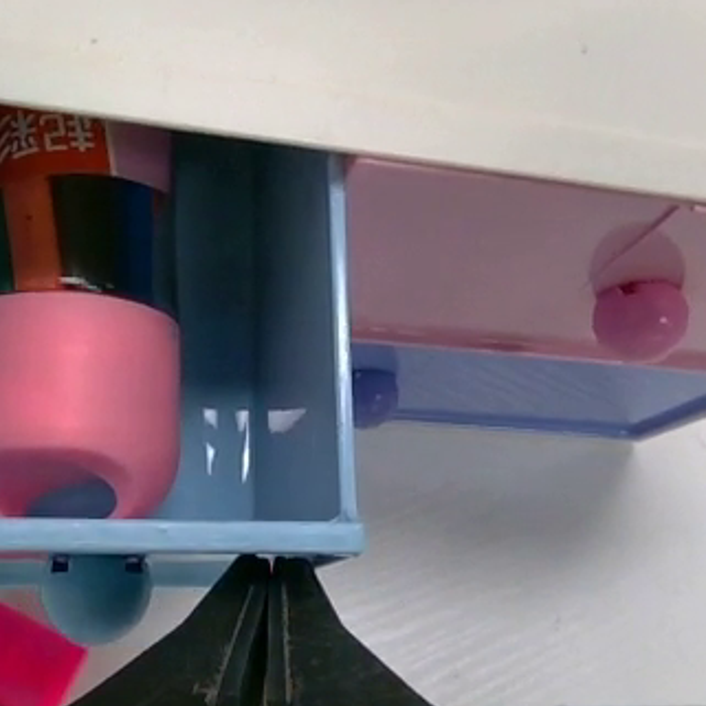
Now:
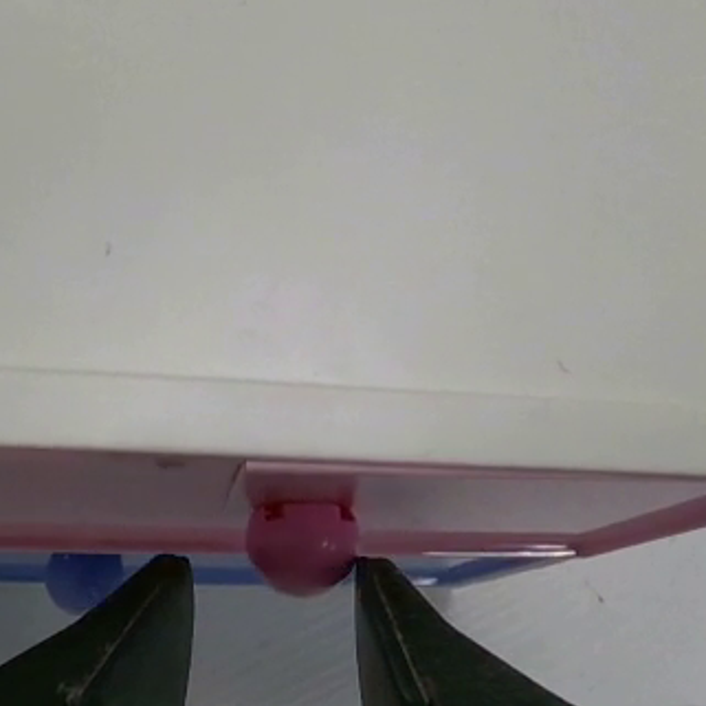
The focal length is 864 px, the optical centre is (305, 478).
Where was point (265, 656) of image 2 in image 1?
[447, 498]
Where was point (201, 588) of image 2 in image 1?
[396, 434]
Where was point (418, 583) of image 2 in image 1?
[581, 453]
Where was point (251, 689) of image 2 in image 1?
[434, 525]
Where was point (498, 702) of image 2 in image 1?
on the gripper
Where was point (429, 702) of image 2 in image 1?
on the gripper
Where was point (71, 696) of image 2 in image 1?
on the gripper
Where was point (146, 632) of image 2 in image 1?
on the gripper
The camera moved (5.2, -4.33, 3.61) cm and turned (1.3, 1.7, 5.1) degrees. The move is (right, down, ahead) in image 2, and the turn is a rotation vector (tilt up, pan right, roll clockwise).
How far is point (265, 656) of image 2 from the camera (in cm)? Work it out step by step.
Match in image 1: (447, 498)
Lens distortion: small
Without the rotation = (447, 498) rotated by (-1.3, -1.7, -5.1) degrees = (423, 506)
Parallax in x = 423 - 265 = 158 px
Pixels from centre = 423 - 305 = 118 px
Depth = (focal length * move right - pixels from centre * move ahead) / parallax = (864 * 5.2 - 118 * 3.61) / 158 = (4492.8 - 425.98) / 158 = 4066.82 / 158 = 25.7 cm
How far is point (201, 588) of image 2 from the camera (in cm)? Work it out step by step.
Match in image 1: (396, 434)
Lens distortion: small
Without the rotation = (396, 434) rotated by (-1.3, -1.7, -5.1) degrees = (367, 447)
Parallax in x = 367 - 201 = 166 px
Pixels from centre = 367 - 305 = 62 px
Depth = (focal length * move right - pixels from centre * move ahead) / parallax = (864 * 5.2 - 62 * 3.61) / 166 = (4492.8 - 223.82) / 166 = 4268.98 / 166 = 25.7 cm
